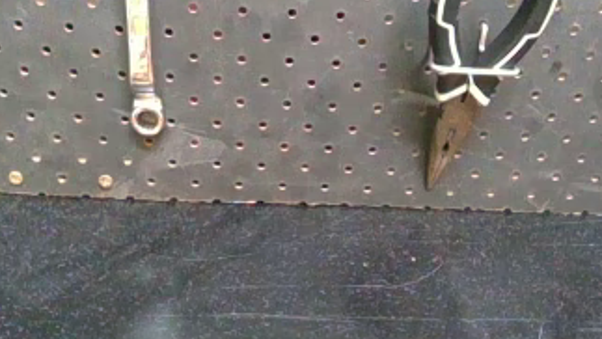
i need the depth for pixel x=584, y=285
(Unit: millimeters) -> I'd say 328 millimeters.
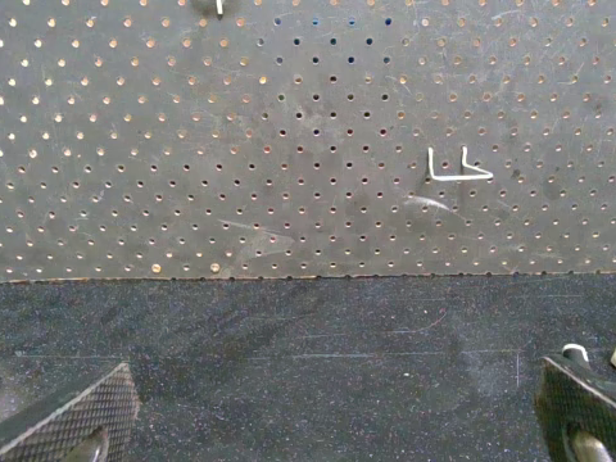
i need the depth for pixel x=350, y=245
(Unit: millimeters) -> I'd say 366 millimeters.
